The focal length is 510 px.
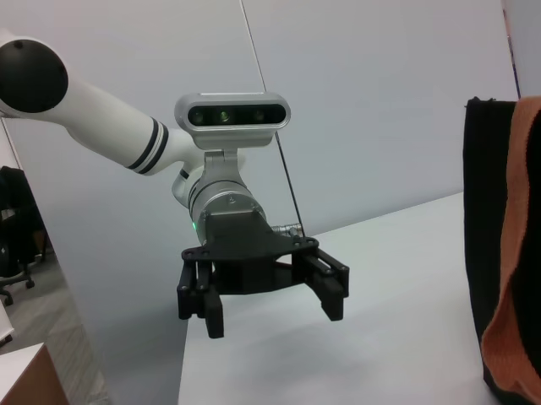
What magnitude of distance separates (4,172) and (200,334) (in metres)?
2.863

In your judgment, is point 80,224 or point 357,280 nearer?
point 357,280

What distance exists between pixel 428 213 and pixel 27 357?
0.901 meters

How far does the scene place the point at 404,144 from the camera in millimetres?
858

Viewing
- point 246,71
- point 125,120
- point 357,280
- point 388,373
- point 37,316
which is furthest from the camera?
point 37,316

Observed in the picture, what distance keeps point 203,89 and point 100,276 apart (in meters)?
0.349

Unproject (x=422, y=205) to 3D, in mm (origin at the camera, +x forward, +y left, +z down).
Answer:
(859, -244, 3)

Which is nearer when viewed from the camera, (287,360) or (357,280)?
(287,360)

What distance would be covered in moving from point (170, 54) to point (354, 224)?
40.7cm

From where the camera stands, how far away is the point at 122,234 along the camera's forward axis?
0.837 meters

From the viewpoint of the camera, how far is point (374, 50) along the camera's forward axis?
82.1cm

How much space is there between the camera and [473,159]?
0.321 metres

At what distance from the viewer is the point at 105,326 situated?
0.863 meters

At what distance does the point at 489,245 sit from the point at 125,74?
0.627 meters

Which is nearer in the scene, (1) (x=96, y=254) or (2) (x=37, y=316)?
(1) (x=96, y=254)

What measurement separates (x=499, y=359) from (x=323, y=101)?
59.1cm

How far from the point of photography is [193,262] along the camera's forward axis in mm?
375

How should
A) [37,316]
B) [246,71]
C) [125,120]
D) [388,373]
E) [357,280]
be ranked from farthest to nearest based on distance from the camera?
[37,316] > [246,71] > [357,280] > [125,120] > [388,373]

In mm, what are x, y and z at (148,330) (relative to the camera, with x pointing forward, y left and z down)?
(873, 217, 215)

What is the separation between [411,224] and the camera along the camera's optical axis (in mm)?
771

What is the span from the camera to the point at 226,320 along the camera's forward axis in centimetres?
60.3

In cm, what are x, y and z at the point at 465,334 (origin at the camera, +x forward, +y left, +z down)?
(44.1, -16.1, 11.2)

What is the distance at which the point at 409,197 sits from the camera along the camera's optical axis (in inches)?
34.48
